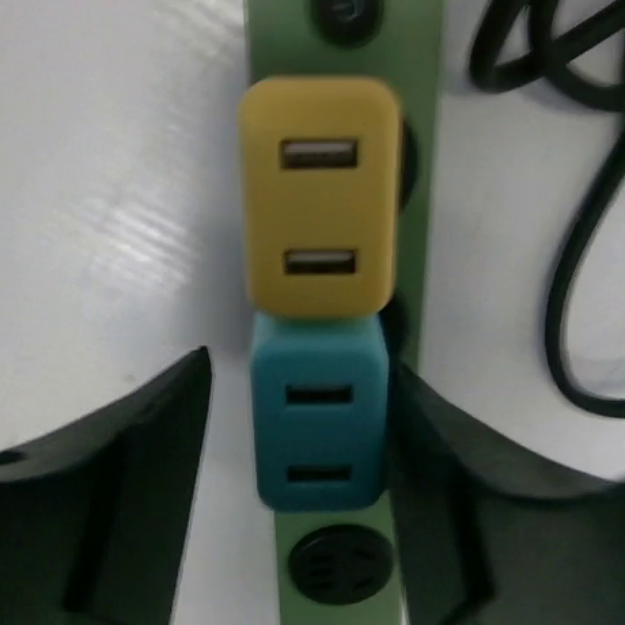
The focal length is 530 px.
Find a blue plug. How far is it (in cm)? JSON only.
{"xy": [317, 372], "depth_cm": 9.7}
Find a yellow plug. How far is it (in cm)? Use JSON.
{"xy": [321, 136], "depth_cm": 8.3}
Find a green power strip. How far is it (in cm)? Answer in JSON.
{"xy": [402, 55], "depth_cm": 12.3}
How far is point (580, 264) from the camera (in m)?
0.176
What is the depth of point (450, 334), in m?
0.183
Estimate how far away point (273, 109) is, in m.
0.081
